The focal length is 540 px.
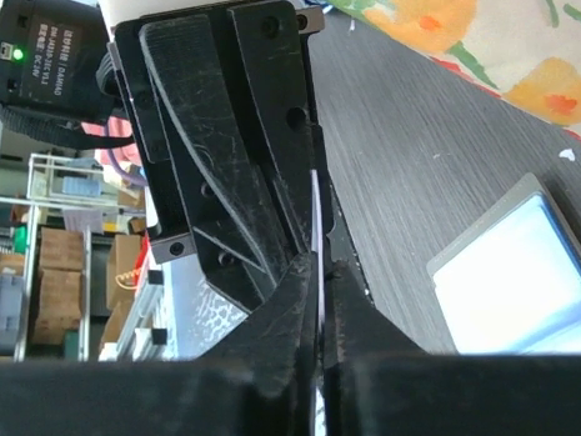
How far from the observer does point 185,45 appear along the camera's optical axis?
7.02 inches

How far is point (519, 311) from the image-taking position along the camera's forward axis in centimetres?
28.1

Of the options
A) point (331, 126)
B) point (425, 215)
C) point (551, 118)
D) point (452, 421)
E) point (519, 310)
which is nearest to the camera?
point (452, 421)

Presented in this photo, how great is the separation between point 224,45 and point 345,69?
0.333m

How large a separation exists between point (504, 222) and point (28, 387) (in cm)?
29.1

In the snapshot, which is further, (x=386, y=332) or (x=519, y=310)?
(x=519, y=310)

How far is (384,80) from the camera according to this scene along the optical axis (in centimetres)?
44.2

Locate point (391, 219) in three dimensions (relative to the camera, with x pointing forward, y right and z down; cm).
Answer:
(41.2, 7.9, 0.1)

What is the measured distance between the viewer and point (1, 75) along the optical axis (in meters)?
0.244

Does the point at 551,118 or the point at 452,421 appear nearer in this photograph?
the point at 452,421

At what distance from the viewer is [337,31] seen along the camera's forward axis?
523 millimetres

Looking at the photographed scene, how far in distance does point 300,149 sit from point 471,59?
6.4cm

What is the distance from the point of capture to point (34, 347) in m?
3.819

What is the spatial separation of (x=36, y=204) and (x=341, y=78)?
393.4 cm

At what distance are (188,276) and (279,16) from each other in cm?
69.9

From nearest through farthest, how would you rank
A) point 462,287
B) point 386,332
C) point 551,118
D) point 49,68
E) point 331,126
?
point 386,332 → point 551,118 → point 49,68 → point 462,287 → point 331,126

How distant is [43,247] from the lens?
13.027ft

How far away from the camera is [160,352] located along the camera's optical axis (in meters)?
0.925

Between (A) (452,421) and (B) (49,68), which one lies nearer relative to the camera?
(A) (452,421)

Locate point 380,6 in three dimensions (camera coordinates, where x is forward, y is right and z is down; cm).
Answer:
(13.8, 2.4, -5.5)

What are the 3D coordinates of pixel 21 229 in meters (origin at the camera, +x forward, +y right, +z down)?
(3.876, -1.845, 0.075)

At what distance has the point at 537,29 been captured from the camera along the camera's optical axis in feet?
0.467

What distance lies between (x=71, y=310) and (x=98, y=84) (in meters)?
4.045
